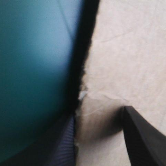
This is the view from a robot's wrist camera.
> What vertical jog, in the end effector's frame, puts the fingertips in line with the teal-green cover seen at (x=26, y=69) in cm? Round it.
To line the gripper up with the teal-green cover seen at (x=26, y=69) in its own frame, it must move 4 cm up.
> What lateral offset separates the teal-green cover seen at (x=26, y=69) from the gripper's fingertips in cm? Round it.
Lining my fingers up with the teal-green cover seen at (x=26, y=69) takes a sideways move of 4 cm left.
